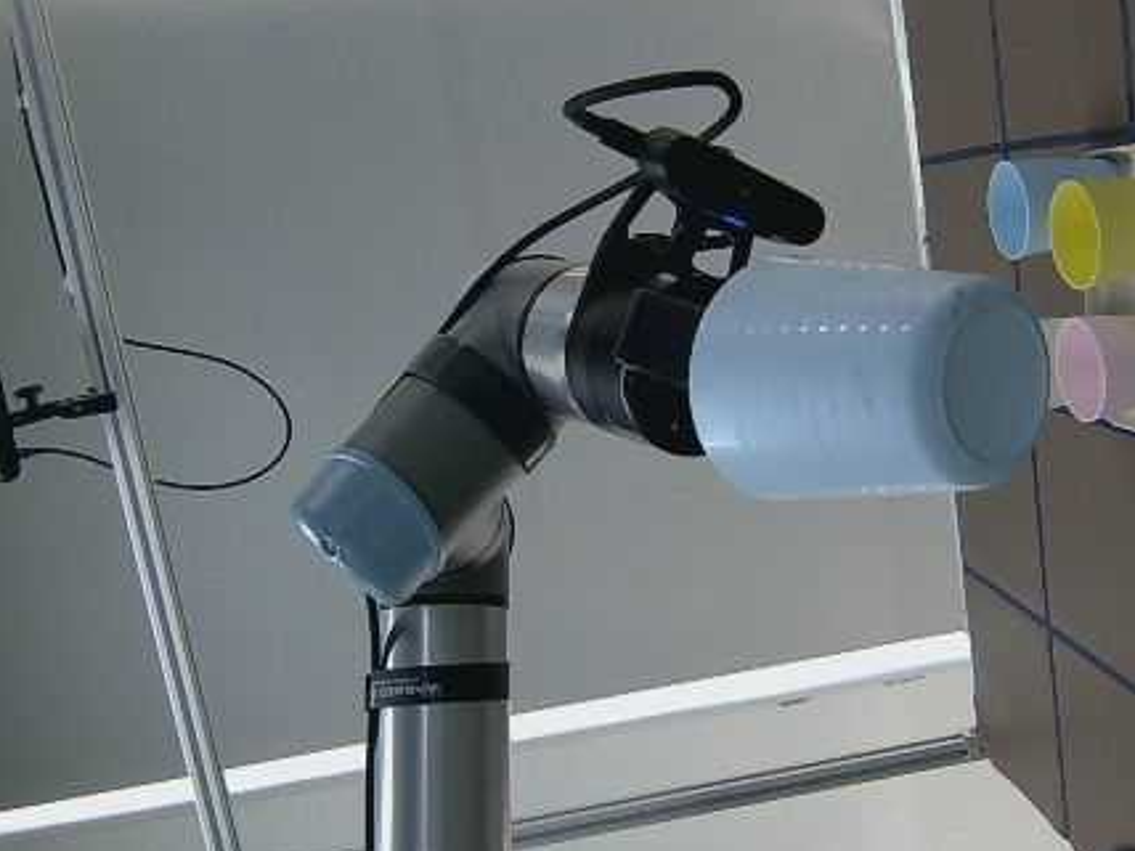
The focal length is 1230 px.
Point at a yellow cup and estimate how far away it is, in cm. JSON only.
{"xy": [1115, 229], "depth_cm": 82.7}
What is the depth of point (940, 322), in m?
0.397
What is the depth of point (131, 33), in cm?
233.9
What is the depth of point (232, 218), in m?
2.408
